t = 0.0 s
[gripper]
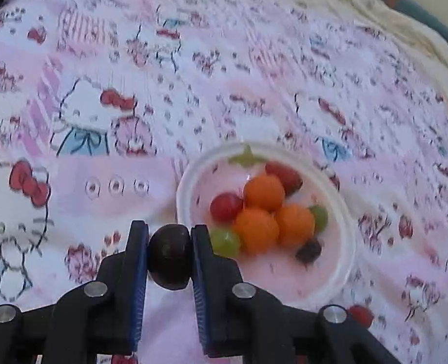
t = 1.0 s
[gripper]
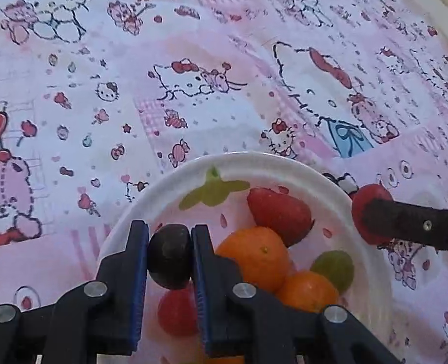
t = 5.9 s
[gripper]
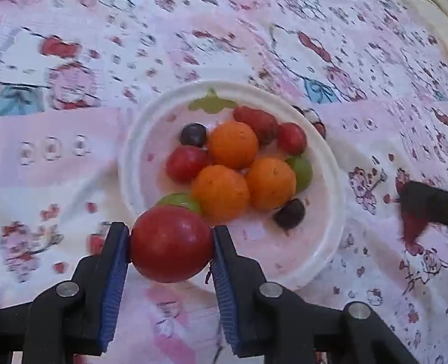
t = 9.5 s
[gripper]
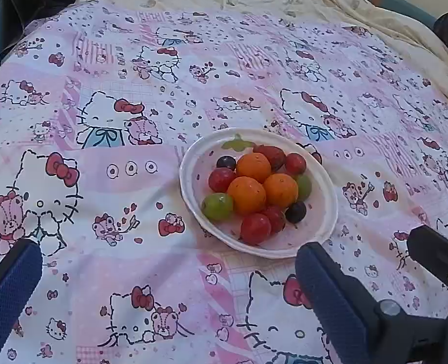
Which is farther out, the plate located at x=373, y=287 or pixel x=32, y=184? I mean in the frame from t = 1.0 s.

The plate located at x=373, y=287

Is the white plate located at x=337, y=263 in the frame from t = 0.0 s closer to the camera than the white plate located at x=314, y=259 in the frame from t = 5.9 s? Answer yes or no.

No

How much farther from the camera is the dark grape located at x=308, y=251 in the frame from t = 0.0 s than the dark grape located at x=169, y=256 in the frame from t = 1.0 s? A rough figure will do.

18 cm

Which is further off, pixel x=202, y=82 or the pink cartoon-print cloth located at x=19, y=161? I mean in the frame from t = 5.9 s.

Pixel x=202, y=82

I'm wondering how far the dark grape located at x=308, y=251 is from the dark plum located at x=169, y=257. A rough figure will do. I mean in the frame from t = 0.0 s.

21 cm

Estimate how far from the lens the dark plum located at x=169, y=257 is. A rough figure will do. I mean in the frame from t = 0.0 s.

11 cm

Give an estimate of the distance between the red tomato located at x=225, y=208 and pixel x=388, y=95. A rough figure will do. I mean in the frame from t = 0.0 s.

51 cm

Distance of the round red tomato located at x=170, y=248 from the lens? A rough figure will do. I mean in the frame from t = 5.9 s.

11 cm

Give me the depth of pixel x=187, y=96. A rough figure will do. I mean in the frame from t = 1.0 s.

22 cm

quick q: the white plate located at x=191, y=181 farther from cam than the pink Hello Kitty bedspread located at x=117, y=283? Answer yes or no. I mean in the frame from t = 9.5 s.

Yes

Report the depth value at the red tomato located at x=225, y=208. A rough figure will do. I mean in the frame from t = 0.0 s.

28 cm

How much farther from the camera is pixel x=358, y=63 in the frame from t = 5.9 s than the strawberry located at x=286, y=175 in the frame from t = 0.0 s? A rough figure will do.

6 cm

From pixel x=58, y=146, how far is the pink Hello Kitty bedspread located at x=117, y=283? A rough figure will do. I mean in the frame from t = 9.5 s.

18 cm

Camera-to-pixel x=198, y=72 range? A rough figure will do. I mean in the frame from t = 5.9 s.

28 cm

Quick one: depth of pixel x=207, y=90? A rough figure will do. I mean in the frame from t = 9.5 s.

50 cm

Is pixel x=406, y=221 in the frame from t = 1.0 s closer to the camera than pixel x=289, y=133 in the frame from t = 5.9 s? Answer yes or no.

Yes

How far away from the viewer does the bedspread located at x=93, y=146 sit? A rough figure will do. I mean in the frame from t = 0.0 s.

27 cm

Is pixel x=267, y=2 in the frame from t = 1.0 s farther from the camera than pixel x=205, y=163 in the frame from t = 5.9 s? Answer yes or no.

Yes

